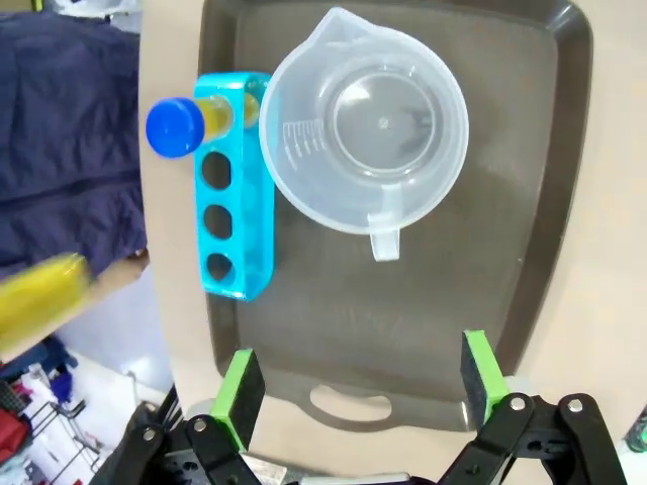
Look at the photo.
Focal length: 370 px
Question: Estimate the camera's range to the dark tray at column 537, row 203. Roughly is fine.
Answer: The camera is 0.25m from the dark tray at column 537, row 203.

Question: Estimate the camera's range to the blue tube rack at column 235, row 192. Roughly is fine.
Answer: The camera is 0.25m from the blue tube rack at column 235, row 192.

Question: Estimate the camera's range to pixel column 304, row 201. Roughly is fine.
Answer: The camera is 0.18m from pixel column 304, row 201.

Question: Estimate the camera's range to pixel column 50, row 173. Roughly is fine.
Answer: The camera is 0.30m from pixel column 50, row 173.

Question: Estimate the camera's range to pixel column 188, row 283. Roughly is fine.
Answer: The camera is 0.37m from pixel column 188, row 283.

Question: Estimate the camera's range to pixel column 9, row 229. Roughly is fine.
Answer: The camera is 0.27m from pixel column 9, row 229.

